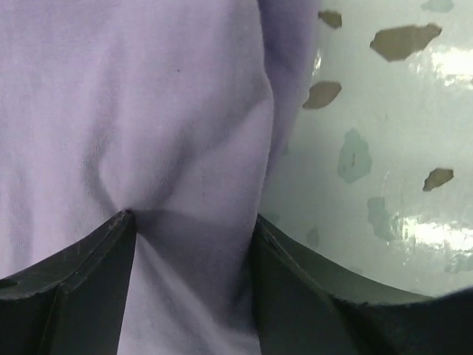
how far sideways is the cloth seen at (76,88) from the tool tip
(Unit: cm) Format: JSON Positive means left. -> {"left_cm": 4.6}
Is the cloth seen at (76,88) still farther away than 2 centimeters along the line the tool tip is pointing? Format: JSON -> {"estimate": true}
